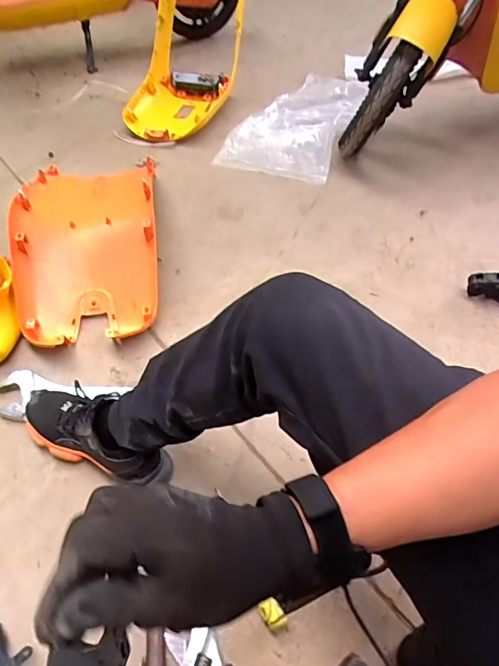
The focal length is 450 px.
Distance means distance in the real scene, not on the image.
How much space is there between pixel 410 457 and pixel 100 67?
83.66 inches

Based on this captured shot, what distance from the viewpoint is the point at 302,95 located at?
1639mm

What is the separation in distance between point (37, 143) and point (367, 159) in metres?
1.066

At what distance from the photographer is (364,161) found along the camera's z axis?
4.433 feet

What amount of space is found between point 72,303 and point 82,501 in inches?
16.73

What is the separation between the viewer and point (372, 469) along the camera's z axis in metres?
0.285

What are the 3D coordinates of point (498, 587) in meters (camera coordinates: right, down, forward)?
(0.209, 0.214, 0.385)

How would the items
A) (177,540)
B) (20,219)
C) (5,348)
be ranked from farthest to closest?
1. (20,219)
2. (5,348)
3. (177,540)

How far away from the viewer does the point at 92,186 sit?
3.908 feet

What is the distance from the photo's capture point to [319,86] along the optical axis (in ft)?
5.425

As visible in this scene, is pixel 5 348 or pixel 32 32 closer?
pixel 5 348

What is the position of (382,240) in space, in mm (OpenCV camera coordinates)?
(332, -232, 1143)

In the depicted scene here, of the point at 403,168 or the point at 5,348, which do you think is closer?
the point at 5,348

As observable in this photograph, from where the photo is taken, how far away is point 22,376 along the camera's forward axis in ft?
2.733

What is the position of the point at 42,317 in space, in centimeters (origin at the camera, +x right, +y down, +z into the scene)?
(-42.7, -3.1, 91.7)

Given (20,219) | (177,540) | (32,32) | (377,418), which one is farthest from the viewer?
(32,32)

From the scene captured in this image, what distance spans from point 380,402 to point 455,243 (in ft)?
2.978

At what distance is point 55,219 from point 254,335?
0.750 metres

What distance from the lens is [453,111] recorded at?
1509mm

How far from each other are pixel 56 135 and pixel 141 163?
39.7 cm

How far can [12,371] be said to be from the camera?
84.5cm

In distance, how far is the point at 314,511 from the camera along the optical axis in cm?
26.1

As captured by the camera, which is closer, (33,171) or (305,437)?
(305,437)
